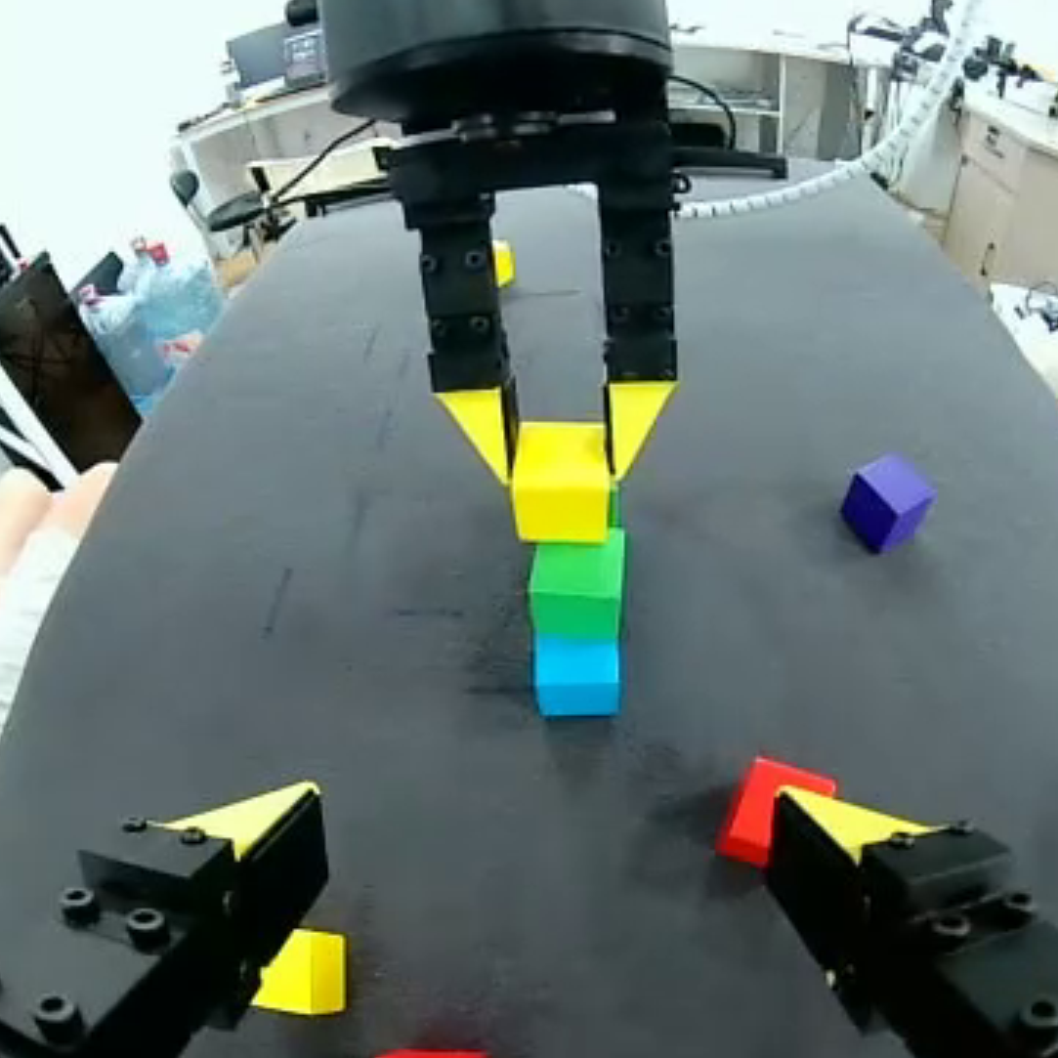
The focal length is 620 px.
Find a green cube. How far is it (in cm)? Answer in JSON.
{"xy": [578, 578], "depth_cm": 20.4}
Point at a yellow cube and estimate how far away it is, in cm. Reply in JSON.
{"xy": [558, 485], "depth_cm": 19.1}
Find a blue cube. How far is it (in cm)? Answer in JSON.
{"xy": [578, 672], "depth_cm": 21.7}
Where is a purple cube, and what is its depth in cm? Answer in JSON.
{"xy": [889, 496], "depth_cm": 24.7}
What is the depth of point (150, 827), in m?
0.07
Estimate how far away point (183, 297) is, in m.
1.58
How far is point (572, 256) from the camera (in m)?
0.46
